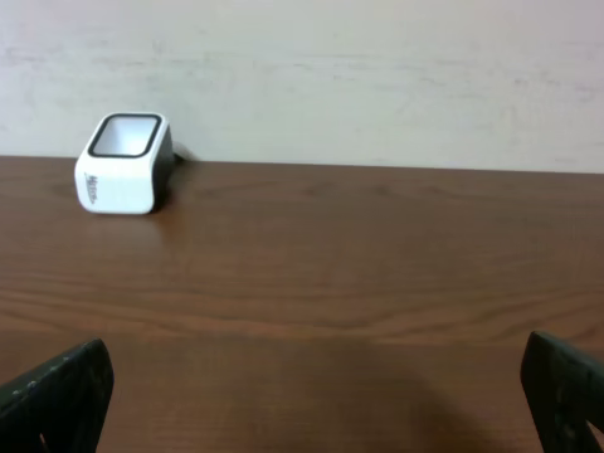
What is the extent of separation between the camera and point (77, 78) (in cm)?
54.8

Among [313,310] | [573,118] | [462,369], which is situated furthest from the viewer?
[573,118]

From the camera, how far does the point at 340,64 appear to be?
52.4 cm

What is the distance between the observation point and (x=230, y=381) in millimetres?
281

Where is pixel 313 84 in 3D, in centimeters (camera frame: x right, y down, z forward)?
(1.6, -18.7, 53.8)

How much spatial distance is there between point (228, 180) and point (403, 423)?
0.385m

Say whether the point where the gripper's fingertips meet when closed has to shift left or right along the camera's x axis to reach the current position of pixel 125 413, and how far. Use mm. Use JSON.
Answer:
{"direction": "left", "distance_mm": 114}

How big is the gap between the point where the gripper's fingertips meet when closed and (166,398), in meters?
0.212

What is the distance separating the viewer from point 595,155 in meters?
0.568

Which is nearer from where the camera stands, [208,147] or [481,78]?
[481,78]

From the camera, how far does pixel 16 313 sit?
33.6 centimetres

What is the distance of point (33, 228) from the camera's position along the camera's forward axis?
445mm

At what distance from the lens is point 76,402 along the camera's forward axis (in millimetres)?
80

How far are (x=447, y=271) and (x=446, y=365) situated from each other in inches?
4.51

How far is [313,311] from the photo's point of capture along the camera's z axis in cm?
33.8

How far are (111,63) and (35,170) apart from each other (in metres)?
0.185

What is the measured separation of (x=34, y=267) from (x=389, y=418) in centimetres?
34.5

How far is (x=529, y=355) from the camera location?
91 millimetres

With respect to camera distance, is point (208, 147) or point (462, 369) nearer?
point (462, 369)

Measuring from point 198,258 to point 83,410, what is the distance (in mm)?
323

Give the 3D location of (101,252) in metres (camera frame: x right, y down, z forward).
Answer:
(-0.200, 0.026, 0.410)

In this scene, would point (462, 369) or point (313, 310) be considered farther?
point (313, 310)

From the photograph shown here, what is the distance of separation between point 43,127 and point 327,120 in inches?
15.97

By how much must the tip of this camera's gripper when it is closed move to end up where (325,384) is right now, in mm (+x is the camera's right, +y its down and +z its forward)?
(14, 73, 183)

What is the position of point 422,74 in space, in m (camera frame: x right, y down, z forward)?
(0.156, -0.197, 0.525)

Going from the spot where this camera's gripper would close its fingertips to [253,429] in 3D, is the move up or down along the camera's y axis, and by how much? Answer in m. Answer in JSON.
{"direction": "down", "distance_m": 0.090}

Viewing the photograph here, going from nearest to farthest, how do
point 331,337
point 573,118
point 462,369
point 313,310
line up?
point 462,369
point 331,337
point 313,310
point 573,118
